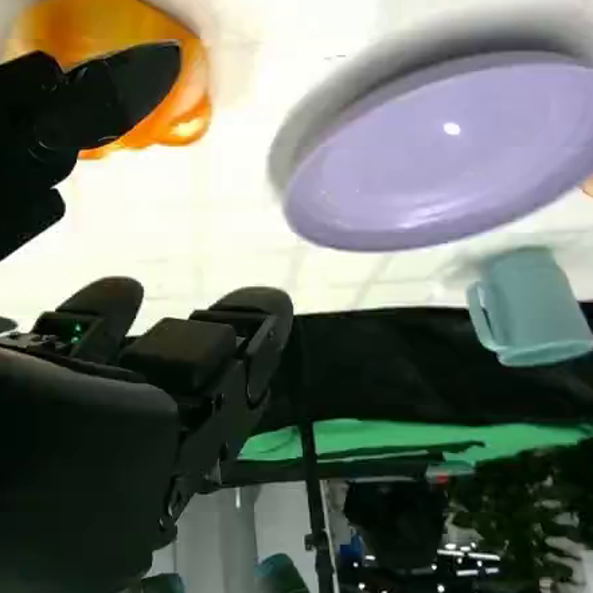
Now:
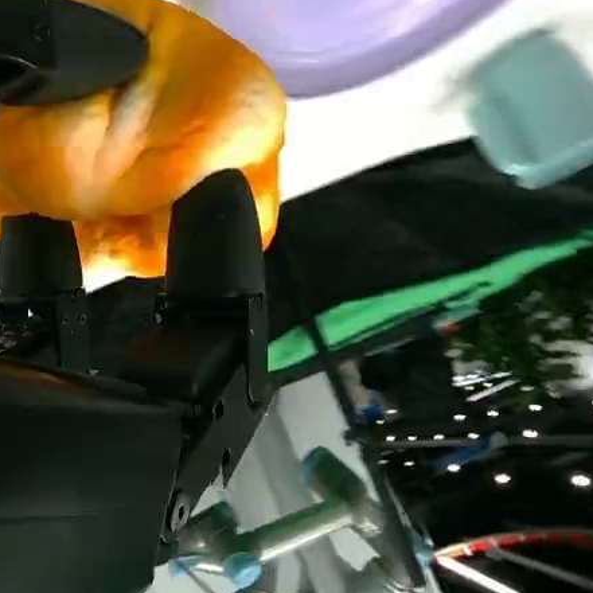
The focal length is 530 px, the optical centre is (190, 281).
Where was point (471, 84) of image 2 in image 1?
[477, 269]
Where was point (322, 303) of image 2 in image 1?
[321, 412]
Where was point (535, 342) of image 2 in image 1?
[537, 531]
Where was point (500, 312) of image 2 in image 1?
[505, 486]
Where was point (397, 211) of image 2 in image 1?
[412, 352]
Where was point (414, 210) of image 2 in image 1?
[428, 356]
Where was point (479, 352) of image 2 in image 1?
[473, 521]
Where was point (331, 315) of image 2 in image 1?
[327, 425]
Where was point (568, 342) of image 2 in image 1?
[572, 543]
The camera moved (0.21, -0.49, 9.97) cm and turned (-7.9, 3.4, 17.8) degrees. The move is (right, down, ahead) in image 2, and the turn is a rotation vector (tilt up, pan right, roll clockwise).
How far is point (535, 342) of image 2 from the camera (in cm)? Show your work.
Match in image 1: (537, 531)
Lens distortion: too large to triangulate
Depth by eye ≈ 411.9 cm
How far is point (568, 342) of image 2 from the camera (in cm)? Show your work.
Match in image 1: (572, 543)
Lens distortion: too large to triangulate
Depth by eye ≈ 405.2 cm
